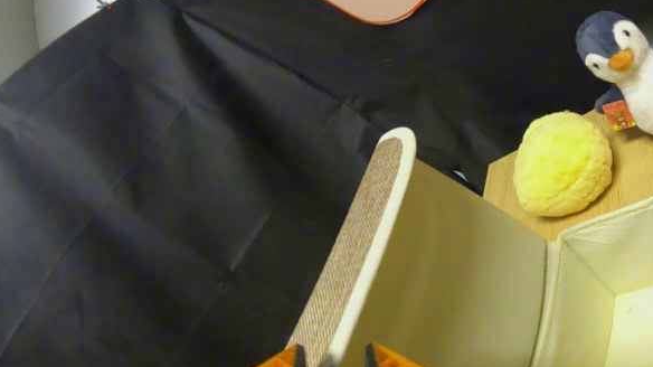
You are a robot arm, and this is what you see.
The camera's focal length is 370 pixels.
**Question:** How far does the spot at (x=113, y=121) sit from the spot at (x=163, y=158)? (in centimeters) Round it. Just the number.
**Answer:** 18

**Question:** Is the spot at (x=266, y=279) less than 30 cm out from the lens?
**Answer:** Nope.

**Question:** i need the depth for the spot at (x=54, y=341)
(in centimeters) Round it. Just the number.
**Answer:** 50

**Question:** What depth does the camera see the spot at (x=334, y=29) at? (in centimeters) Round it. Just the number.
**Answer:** 84

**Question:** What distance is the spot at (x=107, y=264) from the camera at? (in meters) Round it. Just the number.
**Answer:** 0.63

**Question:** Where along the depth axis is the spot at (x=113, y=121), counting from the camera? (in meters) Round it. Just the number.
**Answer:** 0.77

